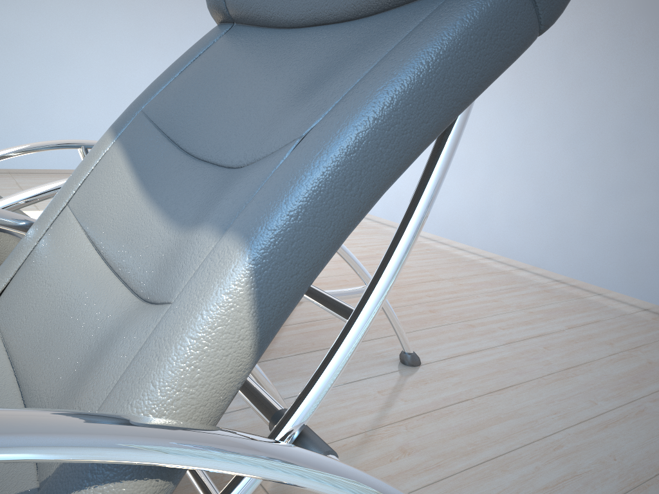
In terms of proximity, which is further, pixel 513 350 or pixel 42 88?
pixel 42 88

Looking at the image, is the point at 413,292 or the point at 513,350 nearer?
the point at 513,350

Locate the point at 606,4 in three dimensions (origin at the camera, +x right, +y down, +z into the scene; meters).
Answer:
(1.41, -1.23, 2.90)

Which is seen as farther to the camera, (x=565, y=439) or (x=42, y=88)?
(x=42, y=88)

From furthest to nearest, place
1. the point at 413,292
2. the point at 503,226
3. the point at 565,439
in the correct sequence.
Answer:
the point at 503,226 > the point at 413,292 > the point at 565,439

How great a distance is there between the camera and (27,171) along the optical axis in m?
5.52

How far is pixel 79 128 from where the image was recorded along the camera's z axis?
18.6 ft

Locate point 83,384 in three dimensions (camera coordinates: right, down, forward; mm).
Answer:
(-247, 139, 573)

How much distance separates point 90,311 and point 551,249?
2.98 meters

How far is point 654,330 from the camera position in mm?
2541

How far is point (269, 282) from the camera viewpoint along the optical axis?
48 centimetres

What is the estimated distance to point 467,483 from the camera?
53.7 inches

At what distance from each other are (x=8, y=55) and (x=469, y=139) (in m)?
4.25

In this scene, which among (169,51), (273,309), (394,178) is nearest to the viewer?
(273,309)

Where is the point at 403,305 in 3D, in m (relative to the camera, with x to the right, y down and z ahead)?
(0.34, 0.27, 2.60)

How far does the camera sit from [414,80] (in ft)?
1.67

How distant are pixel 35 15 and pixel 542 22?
230 inches

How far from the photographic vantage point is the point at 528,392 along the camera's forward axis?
1.85 m

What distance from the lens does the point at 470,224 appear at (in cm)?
374

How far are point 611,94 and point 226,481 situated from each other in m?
2.67

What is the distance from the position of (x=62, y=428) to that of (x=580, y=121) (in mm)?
3193

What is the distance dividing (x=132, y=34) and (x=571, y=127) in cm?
448

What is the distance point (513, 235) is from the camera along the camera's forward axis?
11.4 feet
